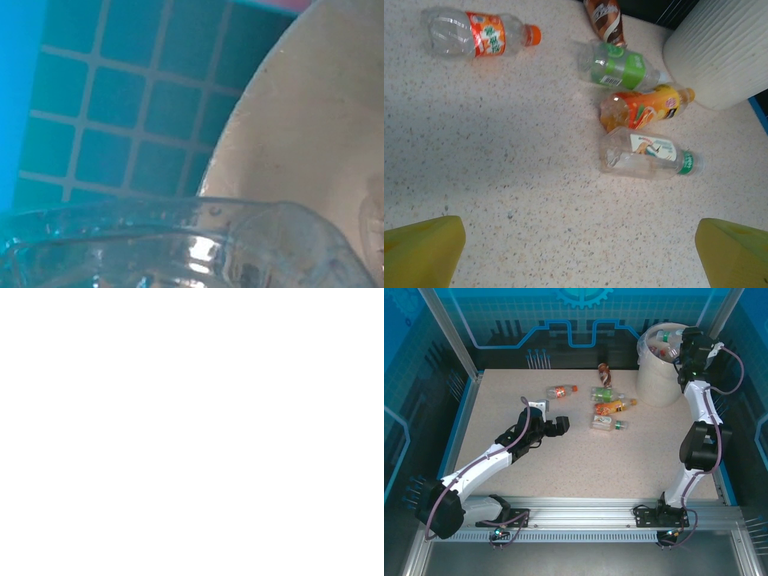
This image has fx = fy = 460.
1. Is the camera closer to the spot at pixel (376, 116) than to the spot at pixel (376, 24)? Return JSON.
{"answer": false}
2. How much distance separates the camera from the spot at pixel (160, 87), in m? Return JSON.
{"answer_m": 0.280}
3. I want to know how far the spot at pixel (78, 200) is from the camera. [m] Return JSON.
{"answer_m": 0.279}
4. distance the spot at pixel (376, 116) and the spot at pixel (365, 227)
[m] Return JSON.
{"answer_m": 0.070}
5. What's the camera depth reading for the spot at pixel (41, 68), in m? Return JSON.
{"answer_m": 0.261}
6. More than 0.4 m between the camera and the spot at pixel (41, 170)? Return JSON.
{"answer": false}
